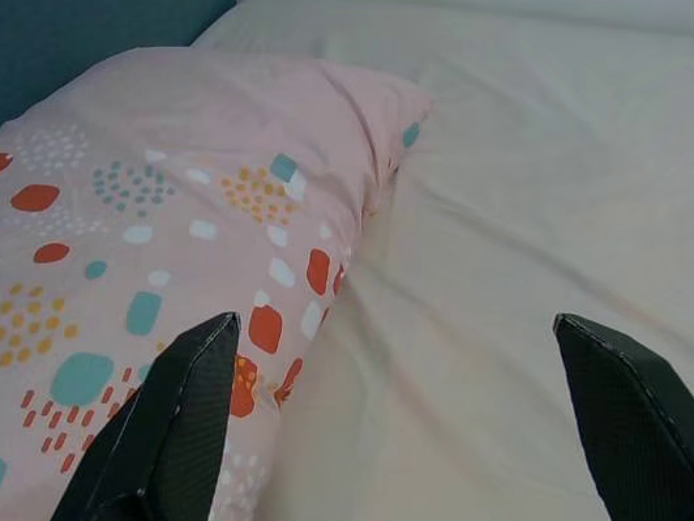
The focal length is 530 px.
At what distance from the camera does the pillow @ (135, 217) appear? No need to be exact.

It's roughly 36 cm from the lens.

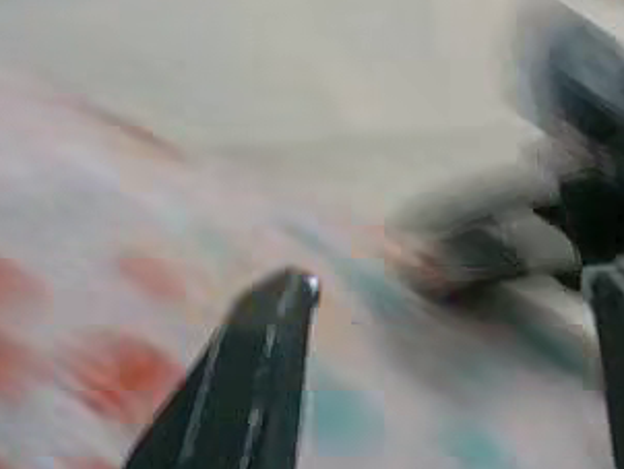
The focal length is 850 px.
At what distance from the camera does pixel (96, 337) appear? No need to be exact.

It's roughly 35 cm from the lens.

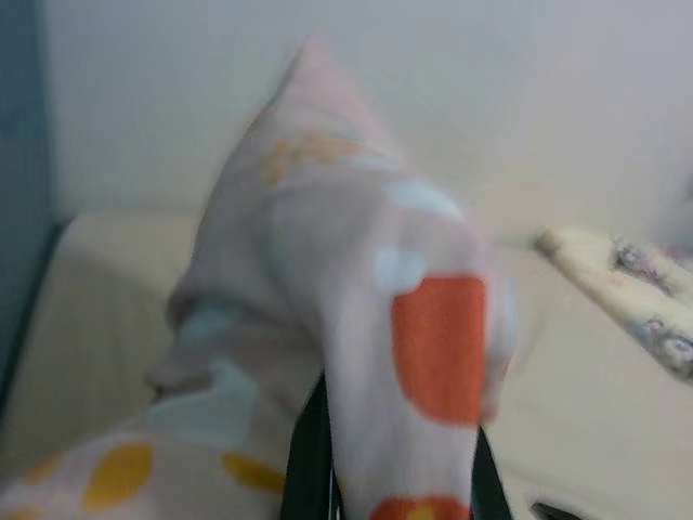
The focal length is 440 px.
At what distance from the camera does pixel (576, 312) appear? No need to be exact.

It's roughly 93 cm from the lens.

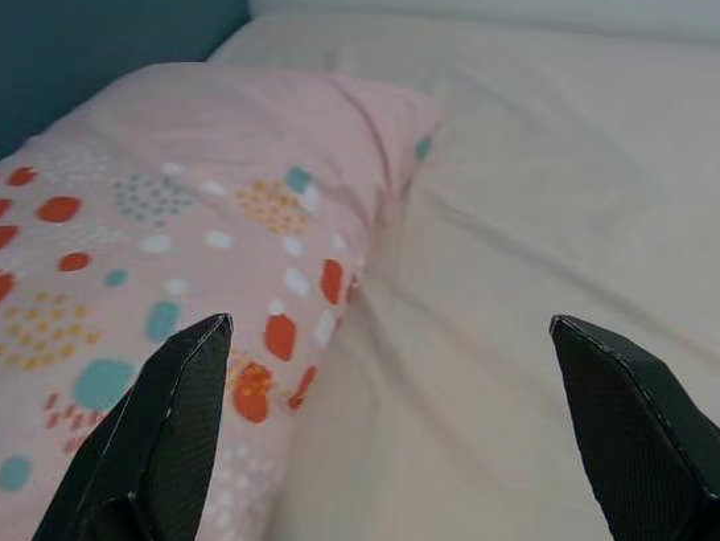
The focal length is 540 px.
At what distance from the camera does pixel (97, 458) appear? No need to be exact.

It's roughly 7 cm from the lens.

